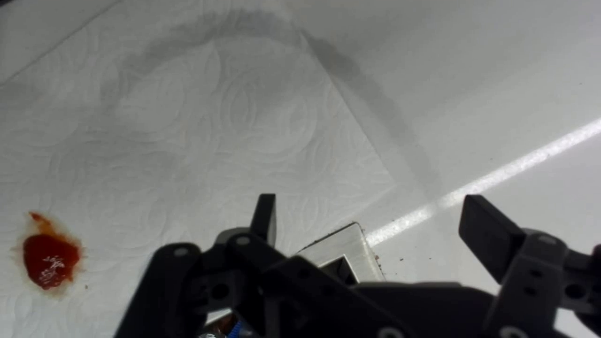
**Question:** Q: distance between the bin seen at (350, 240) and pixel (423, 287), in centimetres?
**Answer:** About 13.1 cm.

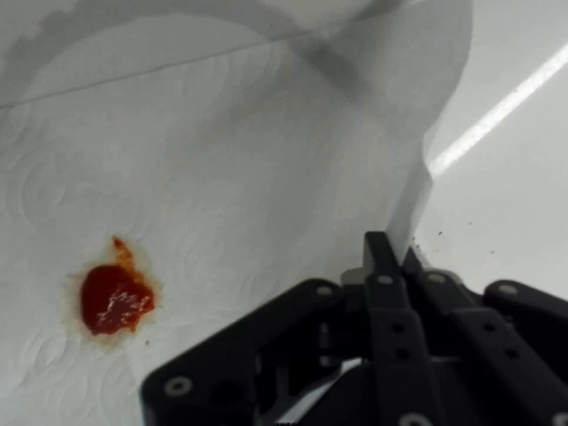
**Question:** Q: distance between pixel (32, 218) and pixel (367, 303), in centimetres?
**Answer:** About 15.7 cm.

